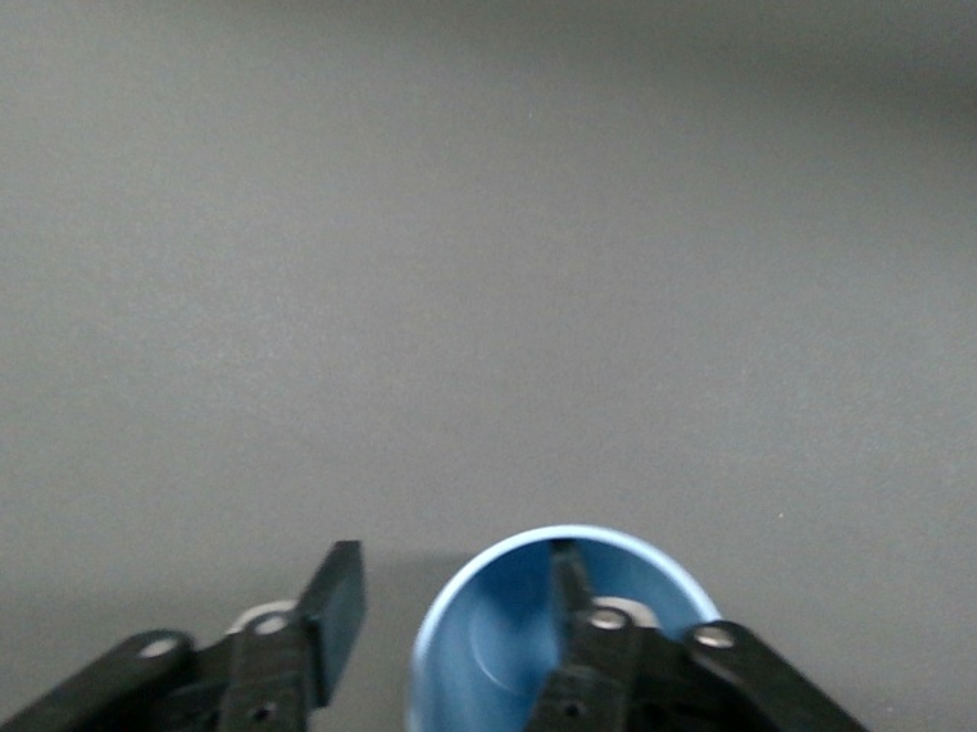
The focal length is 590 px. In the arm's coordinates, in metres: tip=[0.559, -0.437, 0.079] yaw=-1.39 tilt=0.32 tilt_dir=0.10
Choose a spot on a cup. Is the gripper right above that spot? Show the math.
Cup: at (489, 648)
Spot straight below the gripper: (458, 588)
Offset right in the picture ≈ 0.009 m
Offset up in the picture ≈ -0.023 m
Picture right, in the arm's axes = (cos(yaw), sin(yaw)) = (cos(-1.39), sin(-1.39)) = (0.180, -0.984)
Picture up, in the arm's axes = (-sin(yaw), cos(yaw)) = (0.984, 0.180)
Move = offset right × picture right + offset up × picture up = 0.009 × (0.180, -0.984) + (-0.023) × (0.984, 0.180) = (-0.021, -0.013) m
New position = tip + move = (0.559, -0.437) + (-0.021, -0.013) = (0.538, -0.450) m
Distance to move = √((-0.021)² + (-0.013)²) = 0.025 m
Lined up (within 0.02 m)? 0.025 ≥ 0.02, so no
